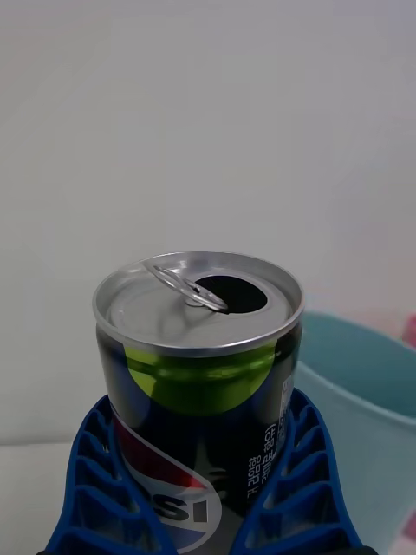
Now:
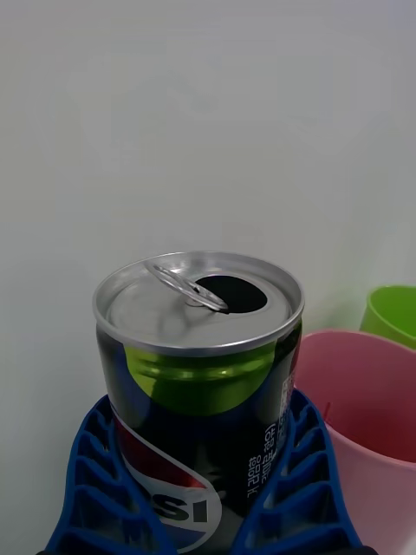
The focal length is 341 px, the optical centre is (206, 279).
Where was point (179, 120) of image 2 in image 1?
[384, 135]
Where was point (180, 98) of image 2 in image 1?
[388, 124]
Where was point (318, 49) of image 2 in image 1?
out of view
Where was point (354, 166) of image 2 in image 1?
out of view
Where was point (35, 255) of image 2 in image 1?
[295, 181]
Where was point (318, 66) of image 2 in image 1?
out of view
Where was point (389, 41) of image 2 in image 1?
out of view
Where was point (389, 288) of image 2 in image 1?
out of view
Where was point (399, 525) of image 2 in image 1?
out of view
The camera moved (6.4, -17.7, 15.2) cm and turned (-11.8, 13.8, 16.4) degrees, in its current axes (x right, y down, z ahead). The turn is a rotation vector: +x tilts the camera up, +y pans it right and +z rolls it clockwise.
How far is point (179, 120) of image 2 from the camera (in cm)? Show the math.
Match in image 1: (384, 135)
Lens distortion: small
With the camera's turn undone = (384, 135) rotated by (11.8, -13.8, -16.4) degrees = (247, 23)
Shift in y = 23 - 120 = -97 px
Pixels from centre = 23 - 279 = -256 px
Depth = (focal length × move down - pixels from centre × move ahead) / shift = (341 × (-17.7) - (-256) × 15.2) / (-97) = (-6035.7 - (-3891.2)) / (-97) = -2144.5 / (-97) = 22.1 cm
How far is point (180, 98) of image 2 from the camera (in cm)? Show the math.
Match in image 1: (388, 124)
Lens distortion: small
With the camera's turn undone = (388, 124) rotated by (11.8, -13.8, -16.4) degrees = (249, 9)
Shift in y = 9 - 98 = -89 px
Pixels from centre = 9 - 279 = -270 px
Depth = (focal length × move down - pixels from centre × move ahead) / shift = (341 × (-17.7) - (-270) × 15.2) / (-89) = (-6035.7 - (-4104)) / (-89) = -1931.7 / (-89) = 21.7 cm
